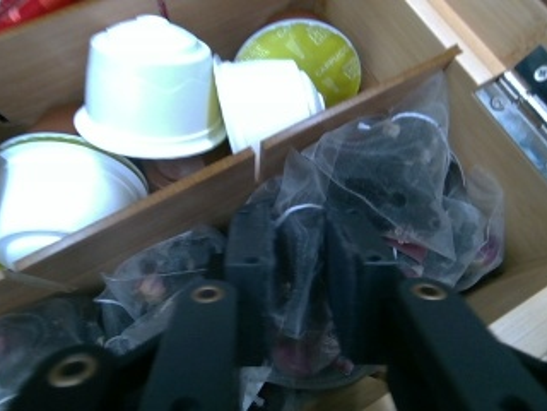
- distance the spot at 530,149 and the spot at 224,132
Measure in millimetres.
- roughly 93 mm
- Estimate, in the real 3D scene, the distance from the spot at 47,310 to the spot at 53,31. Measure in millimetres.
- roughly 86 mm
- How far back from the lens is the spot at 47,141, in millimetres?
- roughly 115 mm
